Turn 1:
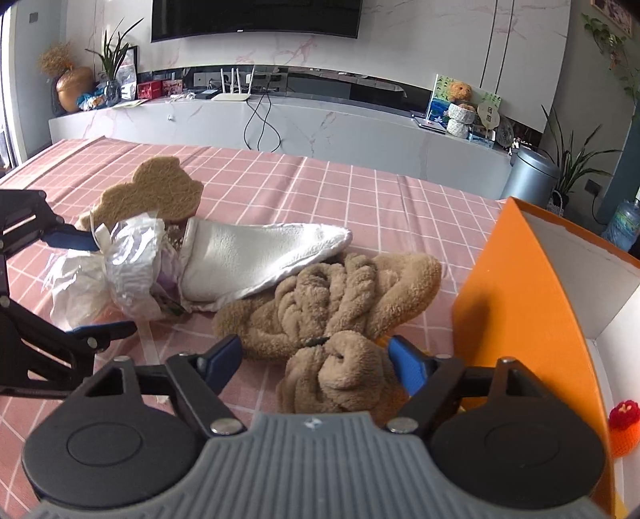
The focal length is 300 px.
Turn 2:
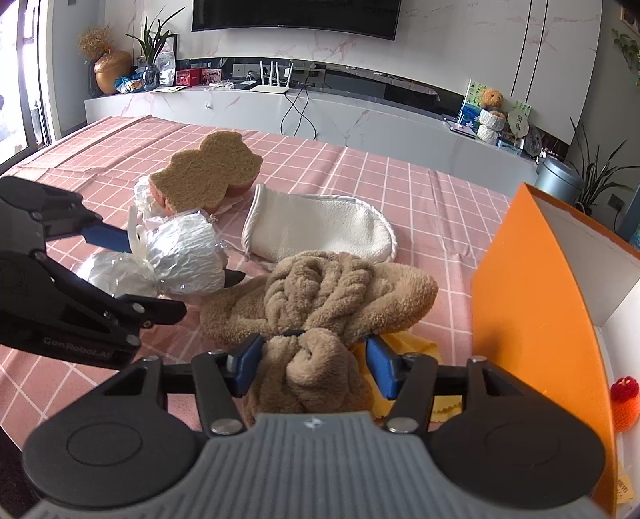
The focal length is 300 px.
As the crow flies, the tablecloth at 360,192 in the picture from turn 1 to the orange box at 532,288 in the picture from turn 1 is 28.9cm.
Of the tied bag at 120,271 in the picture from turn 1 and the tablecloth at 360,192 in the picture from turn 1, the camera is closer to the tied bag.
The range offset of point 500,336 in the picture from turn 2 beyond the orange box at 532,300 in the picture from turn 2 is 2.8cm.
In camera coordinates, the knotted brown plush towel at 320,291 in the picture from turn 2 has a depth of 15.2cm.
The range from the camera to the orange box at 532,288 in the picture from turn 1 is 12.3cm.
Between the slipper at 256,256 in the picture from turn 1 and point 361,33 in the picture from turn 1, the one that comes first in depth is the slipper at 256,256 in the picture from turn 1.
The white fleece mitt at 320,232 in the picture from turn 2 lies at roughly 29.1cm from the camera.
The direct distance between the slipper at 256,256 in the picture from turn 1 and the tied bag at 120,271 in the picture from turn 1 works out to 10.0cm.
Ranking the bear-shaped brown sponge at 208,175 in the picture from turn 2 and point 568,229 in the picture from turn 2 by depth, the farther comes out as the bear-shaped brown sponge at 208,175 in the picture from turn 2.
